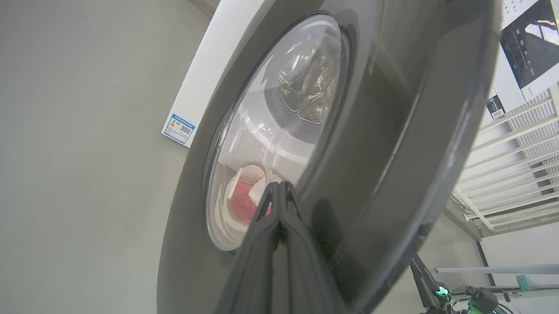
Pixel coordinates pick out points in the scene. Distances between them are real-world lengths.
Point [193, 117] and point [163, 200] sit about 26.3 cm from each other.
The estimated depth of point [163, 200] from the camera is 62.5 cm.
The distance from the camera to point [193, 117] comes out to 59.7 cm.
